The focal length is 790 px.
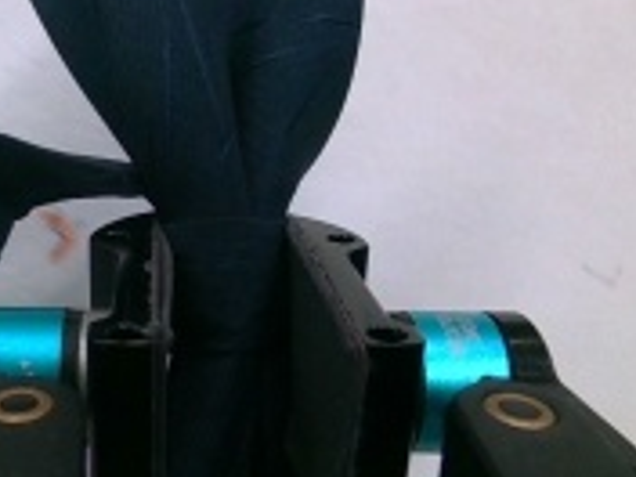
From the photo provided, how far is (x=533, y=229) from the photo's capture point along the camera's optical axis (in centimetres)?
16.5

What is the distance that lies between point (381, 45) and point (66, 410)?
0.408 ft

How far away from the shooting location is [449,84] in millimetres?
173

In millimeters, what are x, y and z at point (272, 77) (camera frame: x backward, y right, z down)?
(-106, -6, -21)

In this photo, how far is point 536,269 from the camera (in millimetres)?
162

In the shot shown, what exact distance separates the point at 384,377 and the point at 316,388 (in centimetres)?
1.4

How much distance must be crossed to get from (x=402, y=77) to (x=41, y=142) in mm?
76

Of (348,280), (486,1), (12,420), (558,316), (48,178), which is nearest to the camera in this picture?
(12,420)

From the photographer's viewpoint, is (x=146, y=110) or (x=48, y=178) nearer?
(x=146, y=110)

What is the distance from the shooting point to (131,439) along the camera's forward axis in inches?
3.03

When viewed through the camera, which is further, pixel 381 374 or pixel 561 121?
pixel 561 121

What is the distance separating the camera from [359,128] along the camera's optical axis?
0.542 ft

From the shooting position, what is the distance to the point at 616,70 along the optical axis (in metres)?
0.18

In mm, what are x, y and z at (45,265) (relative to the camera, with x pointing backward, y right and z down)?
(-139, -50, 5)

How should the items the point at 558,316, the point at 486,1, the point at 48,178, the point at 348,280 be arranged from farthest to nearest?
the point at 486,1 > the point at 558,316 > the point at 48,178 > the point at 348,280

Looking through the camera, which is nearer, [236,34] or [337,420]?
[337,420]

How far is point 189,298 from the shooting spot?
99mm

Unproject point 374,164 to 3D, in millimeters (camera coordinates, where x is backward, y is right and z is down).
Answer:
(-163, 10, -15)

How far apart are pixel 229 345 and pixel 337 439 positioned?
0.071ft

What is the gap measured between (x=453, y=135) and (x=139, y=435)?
110 mm

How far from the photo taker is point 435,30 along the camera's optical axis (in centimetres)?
17.8

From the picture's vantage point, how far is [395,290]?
154mm
